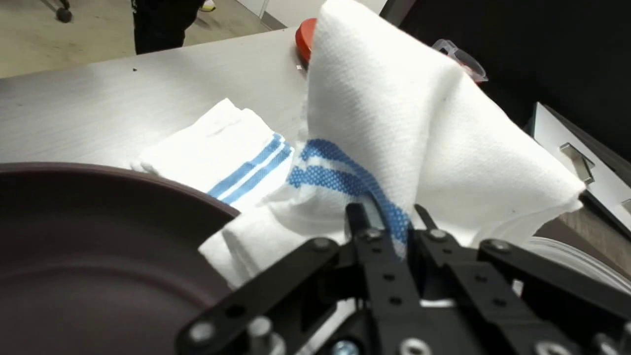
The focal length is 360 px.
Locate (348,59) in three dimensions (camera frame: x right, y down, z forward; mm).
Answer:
(14, -55, 166)

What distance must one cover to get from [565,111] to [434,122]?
68.9cm

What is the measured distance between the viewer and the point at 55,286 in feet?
0.733

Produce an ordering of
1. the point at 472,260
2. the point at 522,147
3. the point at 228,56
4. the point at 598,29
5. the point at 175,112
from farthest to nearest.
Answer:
the point at 598,29 → the point at 228,56 → the point at 175,112 → the point at 522,147 → the point at 472,260

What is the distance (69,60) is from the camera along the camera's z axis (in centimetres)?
132.3

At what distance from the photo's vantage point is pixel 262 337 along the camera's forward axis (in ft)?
0.276

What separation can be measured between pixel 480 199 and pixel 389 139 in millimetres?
56

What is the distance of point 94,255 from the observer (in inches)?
9.49

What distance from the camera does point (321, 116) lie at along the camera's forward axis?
0.586 ft

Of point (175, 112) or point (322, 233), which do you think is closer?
point (322, 233)

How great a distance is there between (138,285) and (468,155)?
0.221m

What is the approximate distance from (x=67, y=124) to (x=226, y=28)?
1792 mm

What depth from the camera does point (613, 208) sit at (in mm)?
572

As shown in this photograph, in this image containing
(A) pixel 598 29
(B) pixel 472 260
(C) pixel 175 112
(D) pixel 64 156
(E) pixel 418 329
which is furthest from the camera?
(A) pixel 598 29

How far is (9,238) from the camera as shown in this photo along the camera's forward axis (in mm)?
217

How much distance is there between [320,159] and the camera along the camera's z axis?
181 millimetres

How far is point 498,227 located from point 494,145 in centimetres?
4.3

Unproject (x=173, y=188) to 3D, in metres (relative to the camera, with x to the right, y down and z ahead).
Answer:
(-0.096, 0.006, 0.243)

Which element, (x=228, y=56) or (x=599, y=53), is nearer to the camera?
(x=228, y=56)

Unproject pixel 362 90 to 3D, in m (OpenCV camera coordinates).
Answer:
(0.020, -0.040, 0.164)

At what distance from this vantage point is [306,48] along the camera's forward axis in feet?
1.871

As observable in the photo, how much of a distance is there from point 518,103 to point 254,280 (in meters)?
0.793

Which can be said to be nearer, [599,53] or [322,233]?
[322,233]
